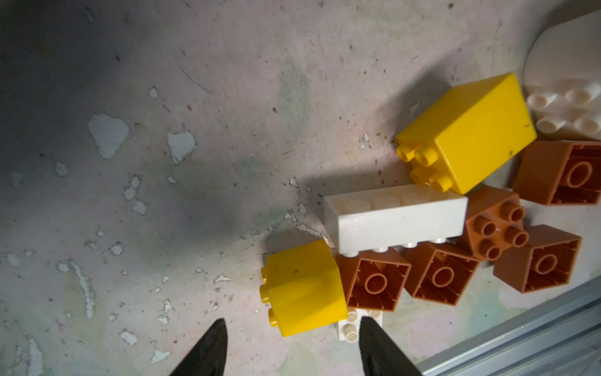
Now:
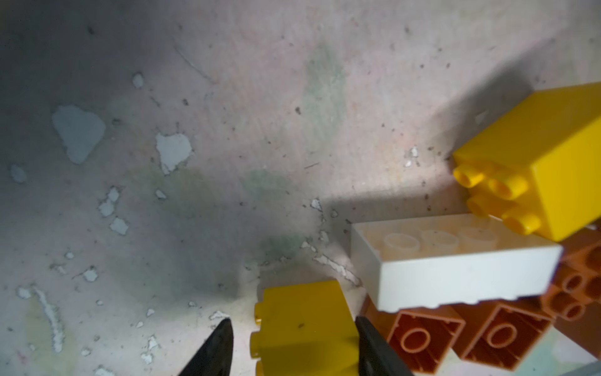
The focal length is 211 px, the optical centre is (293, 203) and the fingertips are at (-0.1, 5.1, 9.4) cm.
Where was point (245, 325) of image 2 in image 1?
[243, 287]
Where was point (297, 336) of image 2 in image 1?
[294, 278]
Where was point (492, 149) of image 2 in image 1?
[419, 131]
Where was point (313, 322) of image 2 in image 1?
[305, 267]
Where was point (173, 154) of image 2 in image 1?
[181, 148]
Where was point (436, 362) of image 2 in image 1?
[393, 300]
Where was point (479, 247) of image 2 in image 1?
[412, 202]
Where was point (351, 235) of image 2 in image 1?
[323, 206]
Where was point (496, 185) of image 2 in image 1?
[420, 156]
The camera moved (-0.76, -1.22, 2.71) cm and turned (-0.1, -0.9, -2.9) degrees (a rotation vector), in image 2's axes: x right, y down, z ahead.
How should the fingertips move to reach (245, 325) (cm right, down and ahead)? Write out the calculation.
Match in image 1: (243, 287)
Lens distortion: small
With the camera's turn undone = (243, 287) rotated by (0.1, 0.9, 2.9) degrees = (242, 284)
Shift in y = 284 - 325 = -41 px
Pixels from centre = 284 - 203 = 81 px
Depth = (focal length × move down - pixels from centre × move ahead) / shift = (211 × (-1.22) - 81 × 2.71) / (-41) = (-257.42 - 219.51) / (-41) = -476.93 / (-41) = 11.6 cm
Right of the camera ≈ -2.6 cm
Down from the camera ≈ 6.2 cm
From the fingertips = (right, down, depth) - fingertips = (-2.6, 6.2, 11.6) - (-0.1, 5.1, 9.4) = (-2.5, 1.1, 2.2) cm
Between the fingers? no
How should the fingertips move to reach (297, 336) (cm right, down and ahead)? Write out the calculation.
Match in image 1: (294, 278)
Lens distortion: small
With the camera's turn undone = (294, 278) rotated by (0.1, 0.9, 2.9) degrees = (294, 278)
Shift in y = 278 - 336 = -58 px
Pixels from centre = 278 - 203 = 75 px
Depth = (focal length × move down - pixels from centre × move ahead) / shift = (211 × (-1.22) - 75 × 2.71) / (-58) = (-257.42 - 203.25) / (-58) = -460.67 / (-58) = 7.9 cm
Right of the camera ≈ 0.2 cm
Down from the camera ≈ 4.6 cm
From the fingertips = (right, down, depth) - fingertips = (0.2, 4.6, 7.9) - (-0.1, 5.1, 9.4) = (0.3, -0.5, -1.5) cm
Between the fingers? maybe
